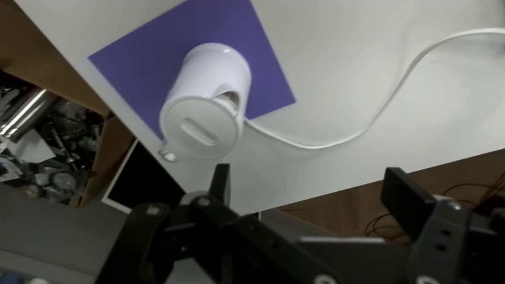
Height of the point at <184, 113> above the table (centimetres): 18.7
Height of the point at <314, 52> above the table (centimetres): 0.0
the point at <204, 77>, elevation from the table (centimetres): 13.4
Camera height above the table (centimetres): 53.0
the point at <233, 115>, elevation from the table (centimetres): 18.4
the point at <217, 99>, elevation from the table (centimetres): 18.0
